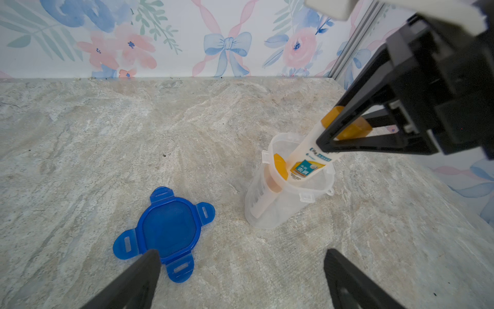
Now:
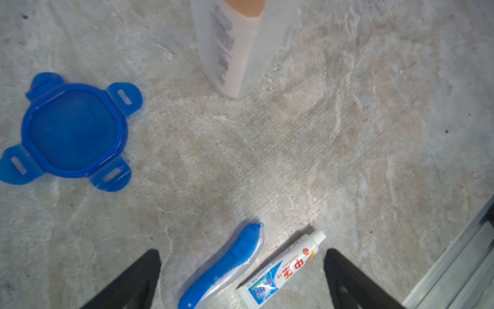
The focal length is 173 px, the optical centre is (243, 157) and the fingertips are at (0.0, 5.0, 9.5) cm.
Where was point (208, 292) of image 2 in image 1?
out of view
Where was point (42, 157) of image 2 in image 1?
[143, 242]
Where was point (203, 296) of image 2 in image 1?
out of view
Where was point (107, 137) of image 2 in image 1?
[187, 237]
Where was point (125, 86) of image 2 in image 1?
[207, 205]
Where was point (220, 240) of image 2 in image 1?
out of view
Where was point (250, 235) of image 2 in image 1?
out of view
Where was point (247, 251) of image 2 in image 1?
out of view
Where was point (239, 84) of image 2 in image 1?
[274, 221]
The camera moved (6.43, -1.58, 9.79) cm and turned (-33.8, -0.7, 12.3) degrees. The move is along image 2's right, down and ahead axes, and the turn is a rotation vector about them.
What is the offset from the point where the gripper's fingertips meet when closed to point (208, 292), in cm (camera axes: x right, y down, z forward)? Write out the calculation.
Same point in image 1: out of view, so can't triangulate
Estimated depth: about 15.9 cm
Right of the camera: about -3.3 cm
Down from the camera: about 11.7 cm
From the fingertips = (right, down, depth) - fingertips = (-3.3, 11.7, 15.9) - (0.0, 5.0, 9.5) = (-3.3, 6.7, 6.4) cm
Would closing now pinch that exact spot? no
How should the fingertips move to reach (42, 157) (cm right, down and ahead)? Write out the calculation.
Same point in image 1: (143, 242)
Lens distortion: small
With the camera's turn undone = (143, 242) rotated by (33.8, 0.7, -12.3) degrees = (165, 151)
Disparity in x = 165 - 42 = 123 px
Pixels from centre = 165 - 243 = -78 px
Depth = (focal length * move right - pixels from centre * move ahead) / disparity = (173 * 6.43 - (-78) * 9.79) / 123 = (1112.39 - (-763.62)) / 123 = 1876.01 / 123 = 15.3 cm
Right of the camera = (x - centre x) * depth / focal length = (42 - 243) * 15.3 / 173 = -17.8 cm
Down from the camera = (y - centre y) * depth / focal length = (157 - 157) * 15.3 / 173 = 0.0 cm
From the fingertips = (right, down, depth) - fingertips = (-17.8, 0.0, 15.3) - (0.0, 5.0, 9.5) = (-17.8, -5.0, 5.8) cm
Would closing now pinch that exact spot? no
